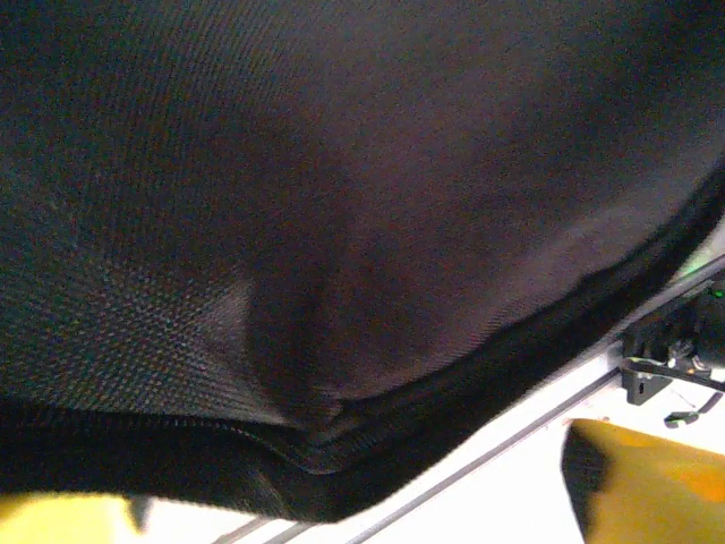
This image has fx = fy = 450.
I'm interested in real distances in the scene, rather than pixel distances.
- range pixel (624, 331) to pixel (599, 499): 29 centimeters
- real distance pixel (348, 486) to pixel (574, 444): 6 centimeters
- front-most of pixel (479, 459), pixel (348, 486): Pixel (348, 486)
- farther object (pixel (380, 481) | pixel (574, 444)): Pixel (380, 481)
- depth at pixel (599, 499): 8 centimeters
